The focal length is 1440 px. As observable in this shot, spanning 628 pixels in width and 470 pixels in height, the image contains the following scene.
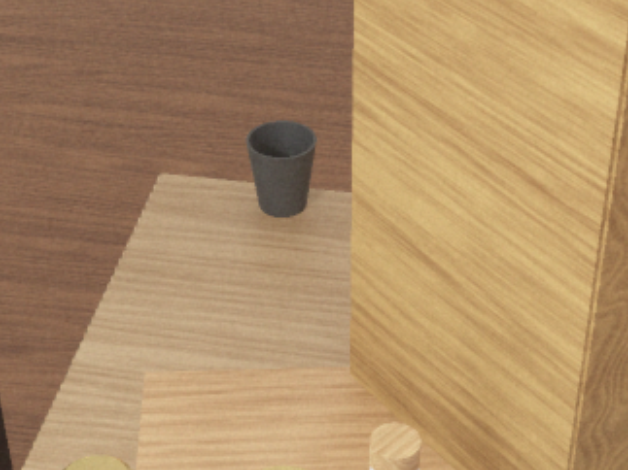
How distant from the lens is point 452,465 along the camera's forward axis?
1145 mm

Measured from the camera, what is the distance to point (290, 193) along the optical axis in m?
1.39

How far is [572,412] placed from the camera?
981 millimetres

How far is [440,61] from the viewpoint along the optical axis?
959mm

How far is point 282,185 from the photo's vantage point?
4.543 ft

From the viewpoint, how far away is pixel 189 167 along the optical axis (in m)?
2.89

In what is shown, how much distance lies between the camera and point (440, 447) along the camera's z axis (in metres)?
1.15

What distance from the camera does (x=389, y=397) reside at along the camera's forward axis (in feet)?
3.90
